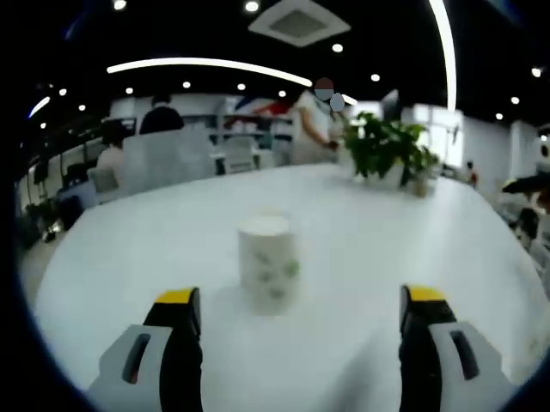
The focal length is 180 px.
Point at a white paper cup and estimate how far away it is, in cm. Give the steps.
Position in the image: (268, 261)
Endpoints: (239, 265), (298, 263)
Size in pixels = sqrt((298 - 239)**2 + (265 - 263)**2) = 59 px
Physical size ~ 5.1 cm
Distance from the camera = focal length * physical size / size in pixels = 180 * 5.1 / 59 = 15.6 cm
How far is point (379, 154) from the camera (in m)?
0.553
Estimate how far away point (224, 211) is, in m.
0.404
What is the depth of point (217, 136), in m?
4.404
